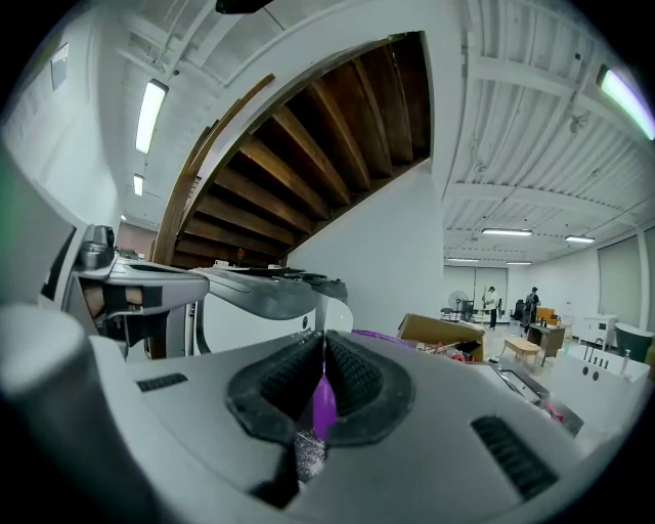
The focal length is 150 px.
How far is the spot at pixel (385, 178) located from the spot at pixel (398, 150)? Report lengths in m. 0.32
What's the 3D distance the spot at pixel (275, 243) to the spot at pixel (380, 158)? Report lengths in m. 1.49
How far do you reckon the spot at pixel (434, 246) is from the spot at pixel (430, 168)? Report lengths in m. 0.86
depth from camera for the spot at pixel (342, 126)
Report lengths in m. 0.87
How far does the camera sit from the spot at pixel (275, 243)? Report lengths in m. 1.87
